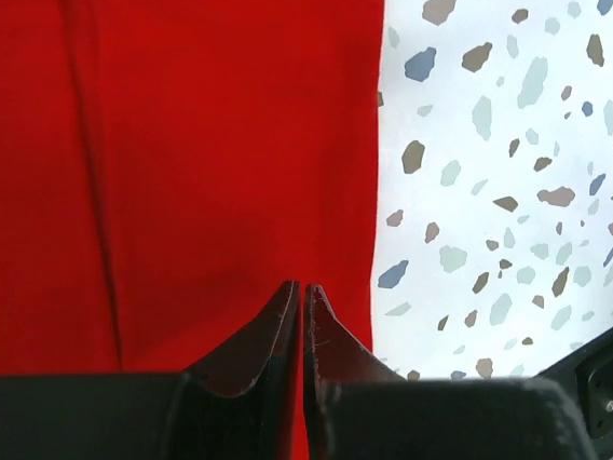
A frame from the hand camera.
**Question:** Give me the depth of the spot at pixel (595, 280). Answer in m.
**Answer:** about 0.276 m

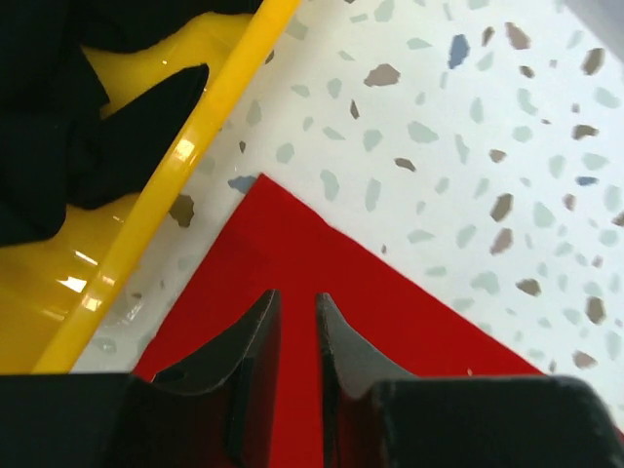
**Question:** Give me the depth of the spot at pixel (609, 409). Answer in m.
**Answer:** about 0.286 m

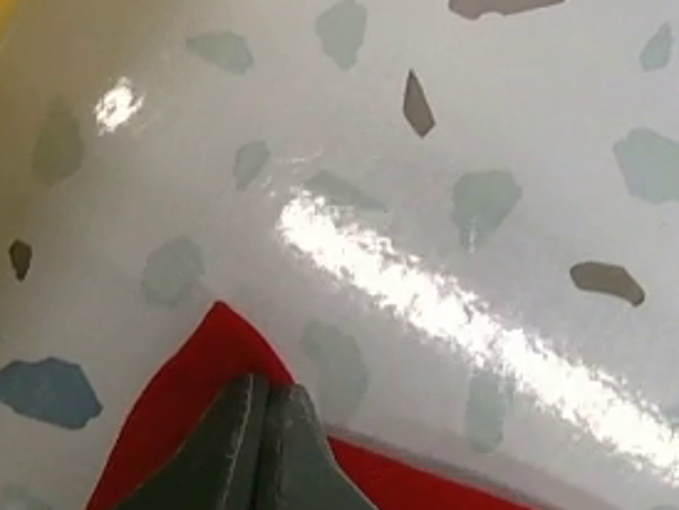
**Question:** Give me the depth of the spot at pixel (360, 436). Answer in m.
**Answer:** about 0.163 m

